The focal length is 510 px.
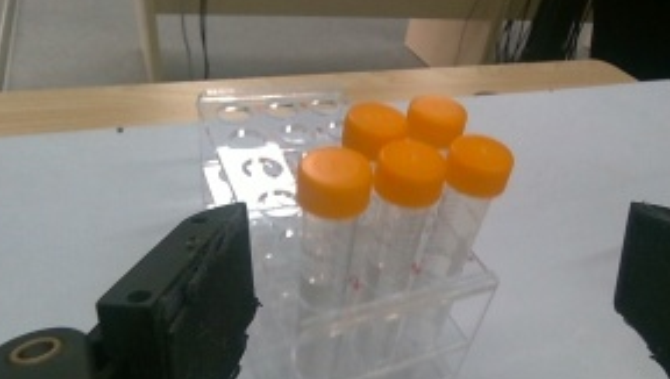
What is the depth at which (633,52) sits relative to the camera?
1287mm

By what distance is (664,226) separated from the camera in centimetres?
8.2

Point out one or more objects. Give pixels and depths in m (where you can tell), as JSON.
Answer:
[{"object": "clear rack", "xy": [380, 349]}, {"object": "tubes", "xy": [403, 219], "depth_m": 0.151}]

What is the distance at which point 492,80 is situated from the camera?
55.7 cm

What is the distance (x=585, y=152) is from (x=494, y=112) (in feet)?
0.28

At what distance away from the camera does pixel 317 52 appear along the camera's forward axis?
219.9 centimetres

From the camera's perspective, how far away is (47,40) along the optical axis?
2016mm

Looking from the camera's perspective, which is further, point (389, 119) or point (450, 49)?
point (450, 49)

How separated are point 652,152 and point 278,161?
14.38 inches

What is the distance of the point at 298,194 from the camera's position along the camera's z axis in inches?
5.57

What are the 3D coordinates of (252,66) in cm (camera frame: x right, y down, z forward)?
(-31.0, -46.9, 201.4)

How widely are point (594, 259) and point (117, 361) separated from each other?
1.013 feet

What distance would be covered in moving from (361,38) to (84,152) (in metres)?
2.18

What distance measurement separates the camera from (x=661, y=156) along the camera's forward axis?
16.68 inches

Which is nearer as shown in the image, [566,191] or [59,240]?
[59,240]

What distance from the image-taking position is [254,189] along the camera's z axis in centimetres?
21.5

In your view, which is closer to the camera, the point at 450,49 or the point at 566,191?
the point at 566,191

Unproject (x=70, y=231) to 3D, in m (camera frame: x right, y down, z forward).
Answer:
(-0.139, 0.023, 0.279)
